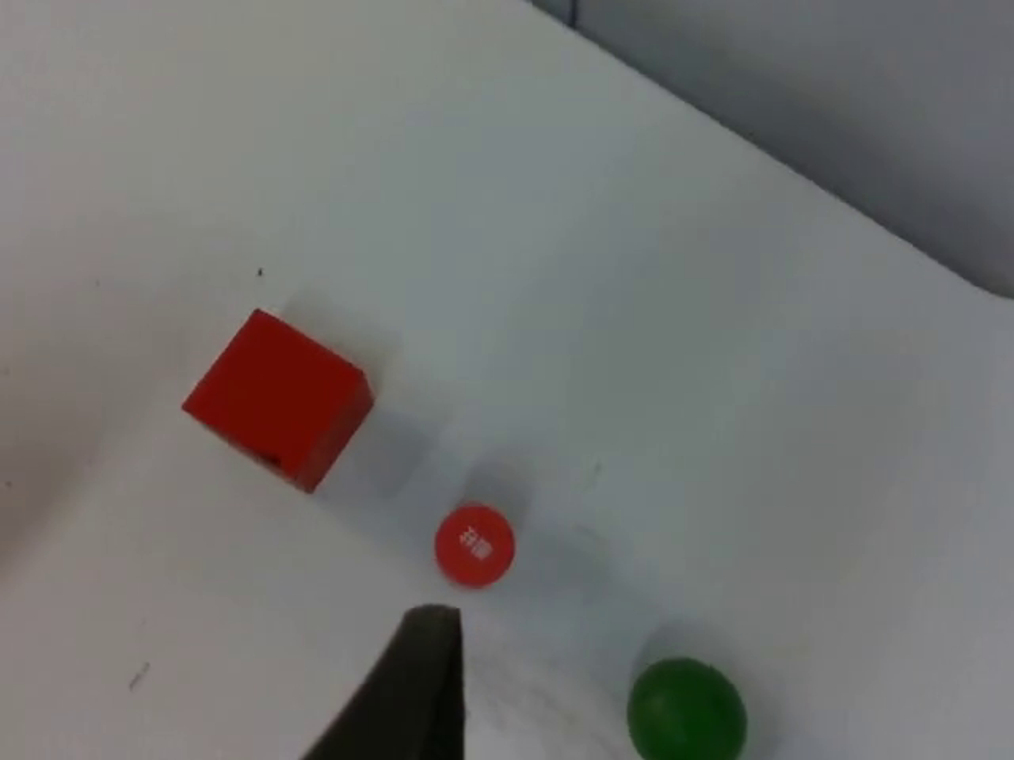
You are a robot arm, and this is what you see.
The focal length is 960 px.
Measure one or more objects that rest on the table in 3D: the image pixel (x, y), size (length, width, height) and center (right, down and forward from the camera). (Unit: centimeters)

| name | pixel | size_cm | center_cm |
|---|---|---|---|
| red cube | [279, 396] | [5.3, 4.9, 5.1] | [-8.8, 1.3, 38.8] |

